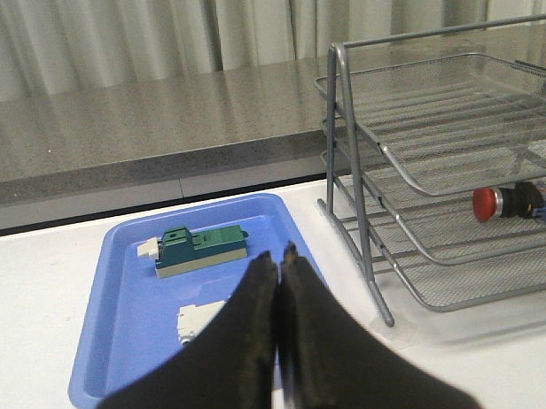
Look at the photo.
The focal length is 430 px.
From the camera's viewpoint, the closer of the spot at pixel (473, 101) and the spot at pixel (232, 177) is the spot at pixel (473, 101).
The camera is separated from the spot at pixel (275, 135) by 28.8 in.
Seen from the camera, of the spot at pixel (347, 374) and the spot at pixel (58, 334) the further one is the spot at pixel (58, 334).
From the viewpoint of this photo, the spot at pixel (299, 12) is 47.3 in away.
The distance from the camera to the spot at pixel (335, 291) is 20.4 in.
